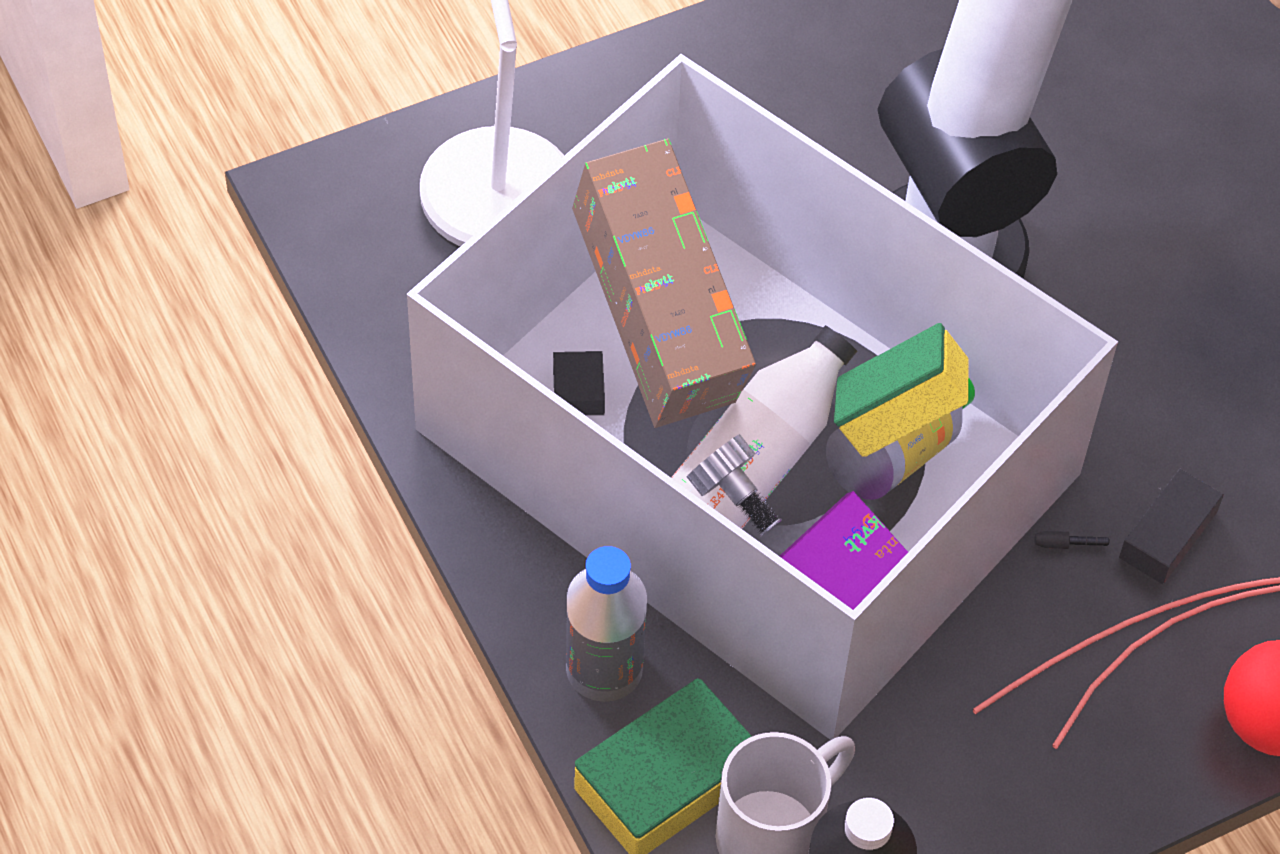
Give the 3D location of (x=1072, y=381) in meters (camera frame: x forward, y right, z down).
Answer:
(1.984, 0.300, -0.032)

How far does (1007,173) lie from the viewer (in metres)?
2.08

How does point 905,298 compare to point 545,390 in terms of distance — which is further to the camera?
point 905,298

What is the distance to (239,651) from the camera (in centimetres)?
293.9

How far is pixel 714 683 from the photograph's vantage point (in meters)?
2.04

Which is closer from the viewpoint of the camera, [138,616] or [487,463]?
[487,463]

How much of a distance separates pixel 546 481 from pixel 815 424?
19.8cm

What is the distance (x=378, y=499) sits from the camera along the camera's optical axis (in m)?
3.05

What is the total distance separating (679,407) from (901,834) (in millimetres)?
343

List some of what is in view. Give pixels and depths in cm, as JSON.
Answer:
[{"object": "bottle", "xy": [774, 419], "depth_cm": 201.6}, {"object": "bolt", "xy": [734, 481], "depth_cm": 198.1}]

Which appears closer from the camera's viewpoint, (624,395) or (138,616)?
(624,395)

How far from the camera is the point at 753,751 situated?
192.9cm

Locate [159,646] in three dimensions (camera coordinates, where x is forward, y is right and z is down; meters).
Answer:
(2.940, -0.494, 0.226)

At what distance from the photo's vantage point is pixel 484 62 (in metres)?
3.40

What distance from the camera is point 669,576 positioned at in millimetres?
2018

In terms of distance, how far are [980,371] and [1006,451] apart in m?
0.20

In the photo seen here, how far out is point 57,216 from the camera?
10.660ft

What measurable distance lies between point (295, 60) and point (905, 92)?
1.43 m
